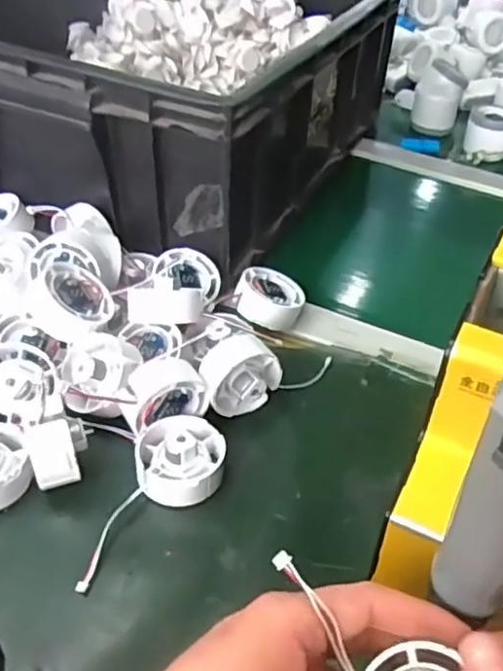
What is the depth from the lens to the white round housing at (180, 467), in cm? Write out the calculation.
Opposite edges: (180, 415), (180, 508)
True span parallel to the image plane: about 5.8 cm
Span in the image = 508 - 415 = 93 px
Focal length: about 640 px
Depth = focal length * true span / span in the image = 640 * 5.8 / 93 = 39.9 cm
